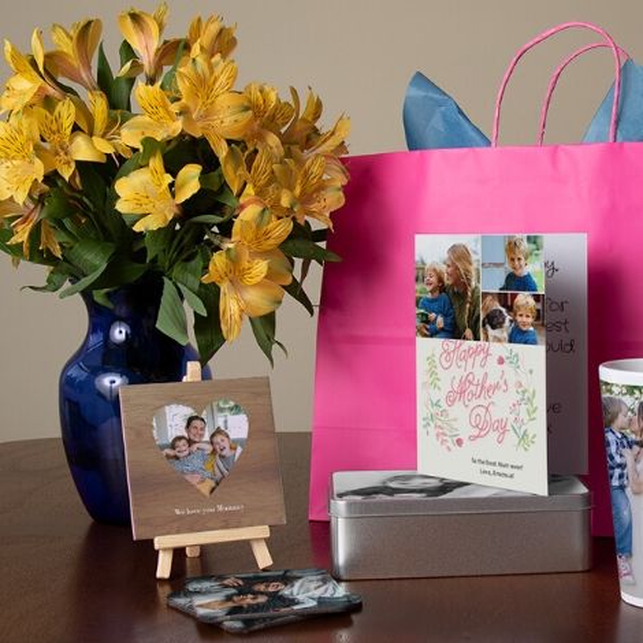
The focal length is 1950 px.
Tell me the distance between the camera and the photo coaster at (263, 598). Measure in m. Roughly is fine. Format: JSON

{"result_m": 1.3}

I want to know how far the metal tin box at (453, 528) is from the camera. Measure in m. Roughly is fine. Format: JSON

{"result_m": 1.4}

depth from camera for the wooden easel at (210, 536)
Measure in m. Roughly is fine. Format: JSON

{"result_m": 1.4}

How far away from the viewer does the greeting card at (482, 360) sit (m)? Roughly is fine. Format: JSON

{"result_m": 1.4}

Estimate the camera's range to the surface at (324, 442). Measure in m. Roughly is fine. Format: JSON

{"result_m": 1.6}

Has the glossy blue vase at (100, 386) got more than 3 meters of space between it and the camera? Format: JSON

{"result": false}

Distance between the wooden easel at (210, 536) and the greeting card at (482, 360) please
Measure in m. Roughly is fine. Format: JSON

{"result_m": 0.2}

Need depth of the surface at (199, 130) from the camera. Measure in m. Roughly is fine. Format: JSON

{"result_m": 1.4}

